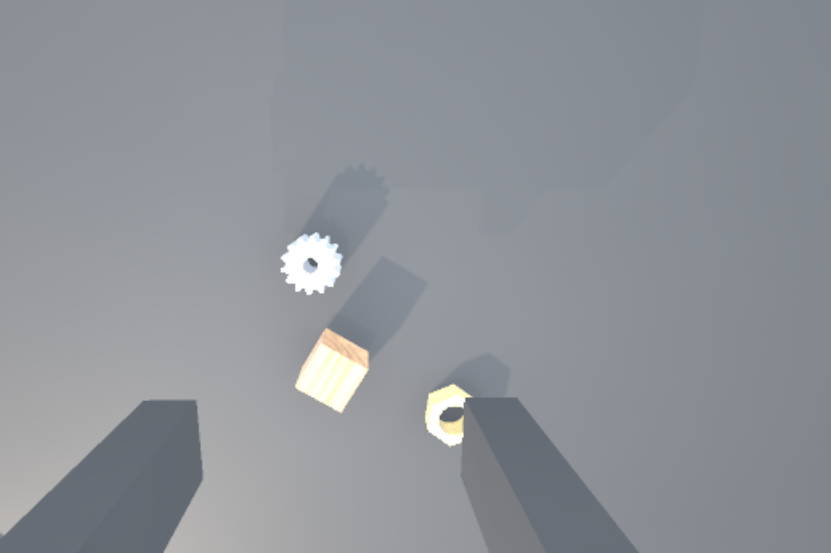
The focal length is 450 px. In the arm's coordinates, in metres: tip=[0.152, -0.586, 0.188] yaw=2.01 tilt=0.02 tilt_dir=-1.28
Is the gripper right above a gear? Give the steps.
Gear: pixel (307, 273)
Spot straight below the gripper: (349, 314)
Offset right in the picture: about -0.019 m
Offset up in the picture: about 0.025 m
Picture right, in the arm's axes = (cos(yaw), sin(yaw)) = (cos(2.01), sin(2.01)) = (-0.425, 0.905)
Picture up, in the arm's axes = (-sin(yaw), cos(yaw)) = (-0.905, -0.425)
Move = offset right * picture right + offset up * picture up = -0.019 * (-0.425, 0.905) + 0.025 * (-0.905, -0.425) = (-0.015, -0.028) m
Target = tip + move = (0.152, -0.586) + (-0.015, -0.028) = (0.137, -0.614) m
Length of the move = sqrt((-0.015)^2 + (-0.028)^2) = 0.032 m
Lined up (within 0.02 m)? 0.032 >= 0.02, so no
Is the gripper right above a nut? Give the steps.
Nut: pixel (437, 406)
Spot straight below the gripper: (349, 314)
Offset right in the picture: about 0.046 m
Offset up in the picture: about -0.046 m
Picture right, in the arm's axes = (cos(yaw), sin(yaw)) = (cos(2.01), sin(2.01)) = (-0.425, 0.905)
Picture up, in the arm's axes = (-sin(yaw), cos(yaw)) = (-0.905, -0.425)
Move = offset right * picture right + offset up * picture up = 0.046 * (-0.425, 0.905) + (-0.046) * (-0.905, -0.425) = (0.022, 0.061) m
Target = tip + move = (0.152, -0.586) + (0.022, 0.061) = (0.174, -0.525) m
Length of the move = sqrt(0.022^2 + 0.061^2) = 0.065 m
Lined up (within 0.02 m)? 0.065 >= 0.02, so no
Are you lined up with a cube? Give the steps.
Cube: pixel (332, 371)
Spot straight below the gripper: (349, 314)
Offset right in the picture: about -0.007 m
Offset up in the picture: about -0.021 m
Picture right, in the arm's axes = (cos(yaw), sin(yaw)) = (cos(2.01), sin(2.01)) = (-0.425, 0.905)
Picture up, in the arm's axes = (-sin(yaw), cos(yaw)) = (-0.905, -0.425)
Move = offset right * picture right + offset up * picture up = -0.007 * (-0.425, 0.905) + (-0.021) * (-0.905, -0.425) = (0.022, 0.003) m
Target = tip + move = (0.152, -0.586) + (0.022, 0.003) = (0.174, -0.583) m
Length of the move = sqrt(0.022^2 + 0.003^2) = 0.022 m
Lined up (within 0.02 m)? 0.022 >= 0.02, so no
